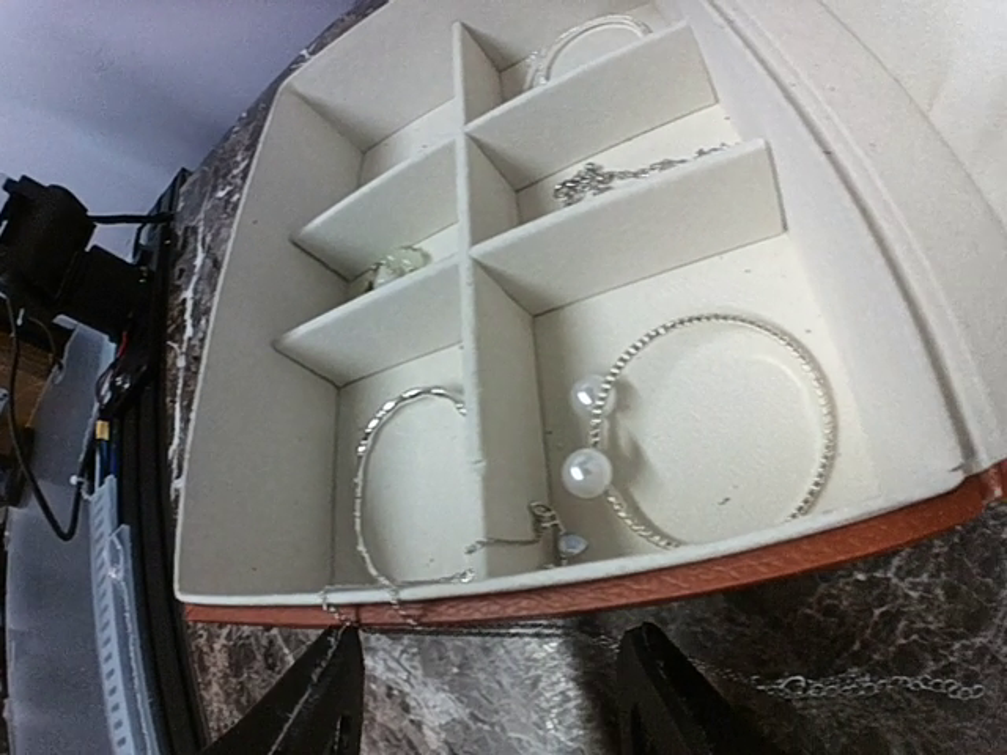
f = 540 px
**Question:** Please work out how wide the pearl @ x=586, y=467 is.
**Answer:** Roughly 1.2 cm.

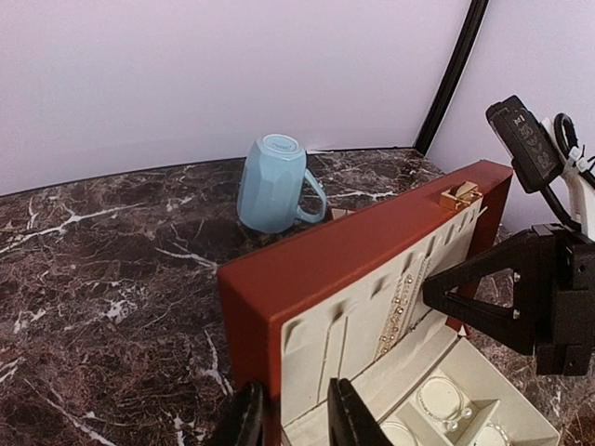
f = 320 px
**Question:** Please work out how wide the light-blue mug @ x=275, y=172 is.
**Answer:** Roughly 9.4 cm.

